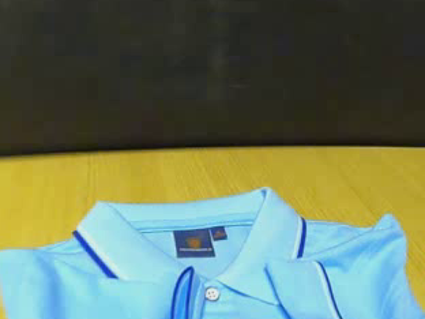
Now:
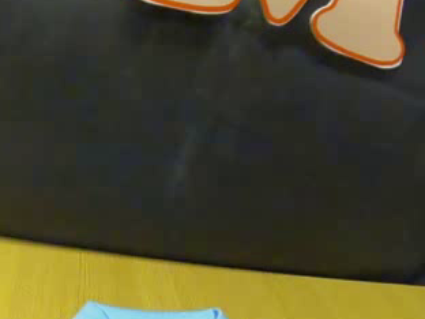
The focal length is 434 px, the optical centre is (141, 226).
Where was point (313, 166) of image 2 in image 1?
[342, 13]
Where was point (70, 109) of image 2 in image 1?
out of view
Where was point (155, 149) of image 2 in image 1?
[142, 15]
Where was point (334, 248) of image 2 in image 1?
[393, 116]
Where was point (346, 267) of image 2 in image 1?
[412, 140]
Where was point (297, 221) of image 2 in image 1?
[341, 84]
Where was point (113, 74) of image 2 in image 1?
out of view
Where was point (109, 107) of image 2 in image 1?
out of view
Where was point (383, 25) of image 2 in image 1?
out of view
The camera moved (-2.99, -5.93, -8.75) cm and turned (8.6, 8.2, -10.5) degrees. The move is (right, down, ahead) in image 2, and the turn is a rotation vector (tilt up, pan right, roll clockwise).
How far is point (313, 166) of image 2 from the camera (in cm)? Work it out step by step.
Same point in image 1: (342, 13)
Lens distortion: too large to triangulate
Depth ≈ 46.5 cm
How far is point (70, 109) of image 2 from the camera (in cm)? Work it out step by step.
Same point in image 1: out of view, so can't triangulate
Depth ≈ 39.5 cm
